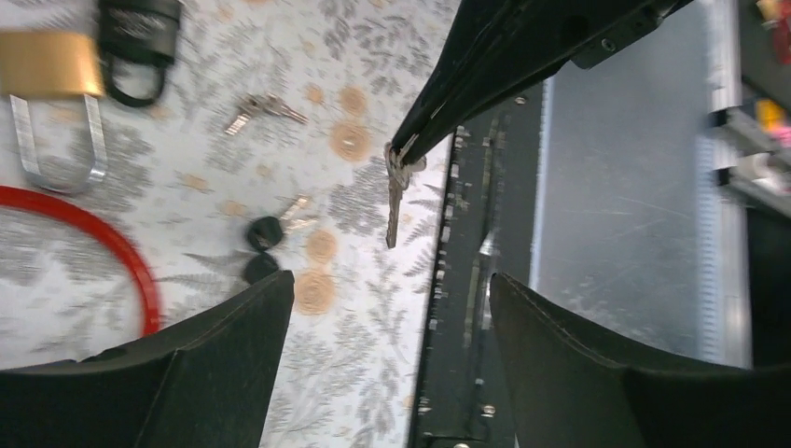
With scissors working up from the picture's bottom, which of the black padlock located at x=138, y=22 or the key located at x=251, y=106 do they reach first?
the key
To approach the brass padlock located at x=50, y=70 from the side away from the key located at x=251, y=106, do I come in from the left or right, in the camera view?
left
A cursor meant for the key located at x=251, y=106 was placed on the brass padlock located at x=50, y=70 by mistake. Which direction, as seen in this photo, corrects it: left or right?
right
